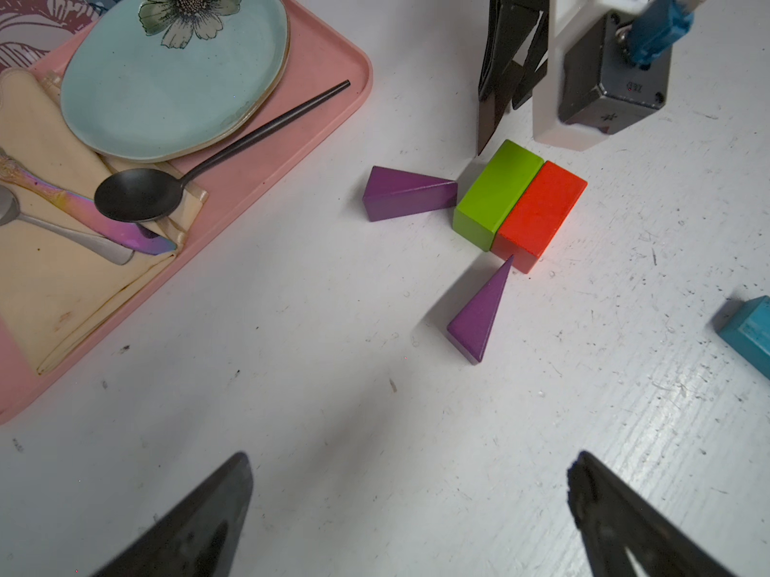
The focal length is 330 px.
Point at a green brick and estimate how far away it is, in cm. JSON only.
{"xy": [489, 201], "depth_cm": 20.5}
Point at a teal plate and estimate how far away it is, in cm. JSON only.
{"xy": [175, 68], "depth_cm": 29.0}
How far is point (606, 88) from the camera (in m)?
0.12
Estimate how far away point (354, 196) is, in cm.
24.9
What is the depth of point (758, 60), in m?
0.25
